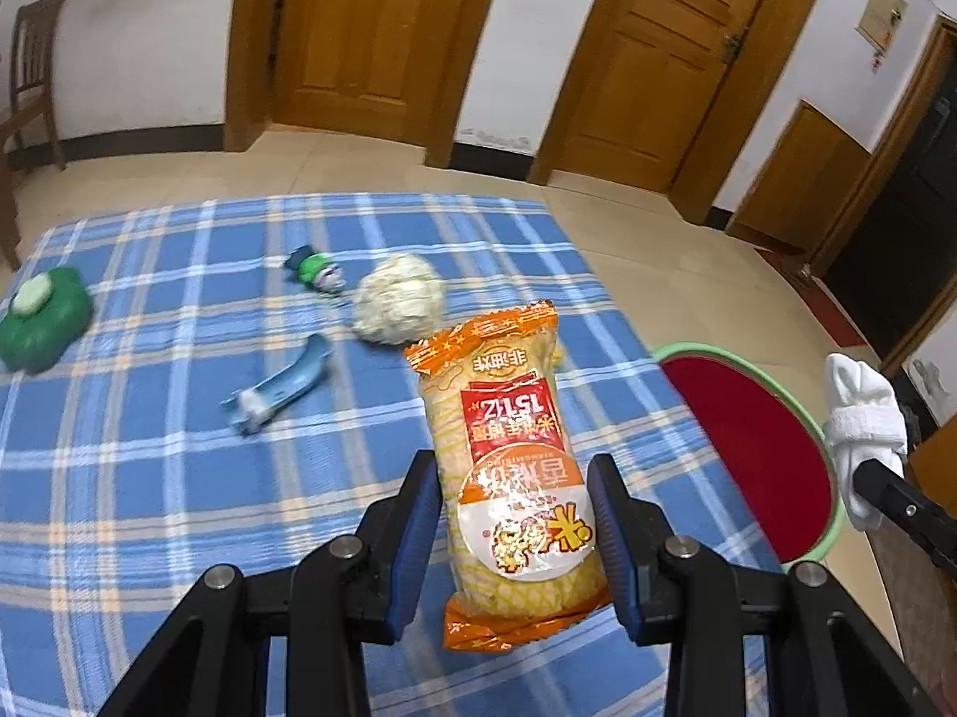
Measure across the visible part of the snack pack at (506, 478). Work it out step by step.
Physical size ~ 3.5 cm
Endpoints: (442, 490), (577, 466)
Size in pixels = sqrt((577 - 442)**2 + (490 - 466)**2) = 137 px
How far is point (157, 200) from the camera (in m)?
1.102
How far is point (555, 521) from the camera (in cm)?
10.0
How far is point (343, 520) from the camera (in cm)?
19.2
